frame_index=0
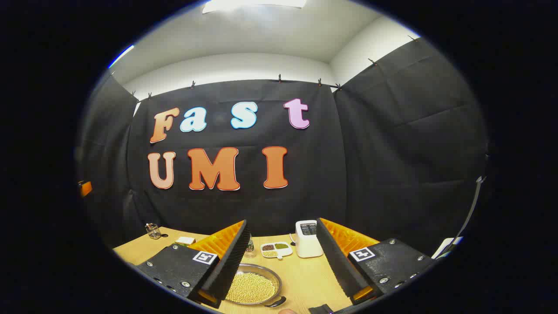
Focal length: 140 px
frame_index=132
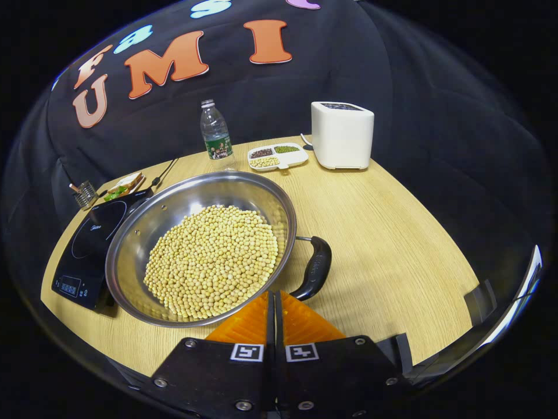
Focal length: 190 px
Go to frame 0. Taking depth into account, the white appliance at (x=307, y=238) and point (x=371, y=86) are 115 cm apart.
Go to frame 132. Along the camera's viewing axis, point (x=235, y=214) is 30 cm out.
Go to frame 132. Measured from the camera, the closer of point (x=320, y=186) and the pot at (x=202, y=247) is the pot at (x=202, y=247).
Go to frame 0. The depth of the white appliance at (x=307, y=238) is 50 cm.
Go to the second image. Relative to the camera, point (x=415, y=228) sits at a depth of 25 cm.
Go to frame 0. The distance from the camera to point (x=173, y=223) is 73 cm.
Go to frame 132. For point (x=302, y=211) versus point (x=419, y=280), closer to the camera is point (x=419, y=280).
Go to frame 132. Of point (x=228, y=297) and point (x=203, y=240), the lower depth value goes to point (x=228, y=297).
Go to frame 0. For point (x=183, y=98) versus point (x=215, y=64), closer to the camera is point (x=183, y=98).
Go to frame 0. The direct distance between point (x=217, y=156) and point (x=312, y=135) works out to 71 cm.
